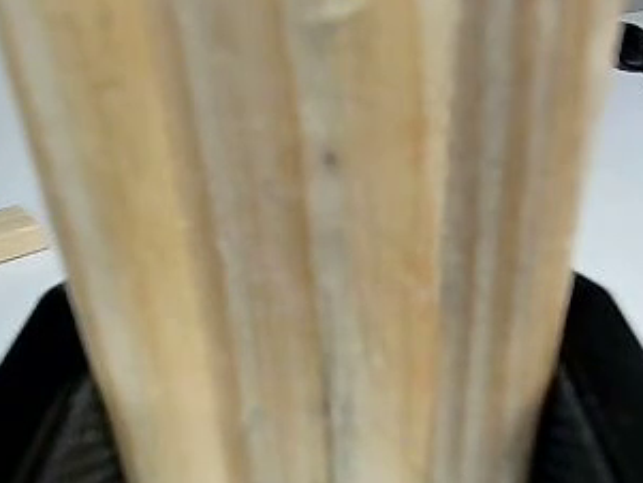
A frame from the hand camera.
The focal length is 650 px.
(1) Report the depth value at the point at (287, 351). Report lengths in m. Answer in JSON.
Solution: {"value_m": 0.062}
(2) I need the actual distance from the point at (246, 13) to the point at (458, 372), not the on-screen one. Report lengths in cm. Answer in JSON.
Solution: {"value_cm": 3.8}
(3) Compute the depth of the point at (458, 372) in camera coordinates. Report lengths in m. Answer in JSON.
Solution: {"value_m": 0.063}
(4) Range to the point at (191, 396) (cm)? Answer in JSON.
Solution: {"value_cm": 6.5}
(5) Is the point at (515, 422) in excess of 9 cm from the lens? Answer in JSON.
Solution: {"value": false}
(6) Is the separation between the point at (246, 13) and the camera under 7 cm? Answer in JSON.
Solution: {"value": true}
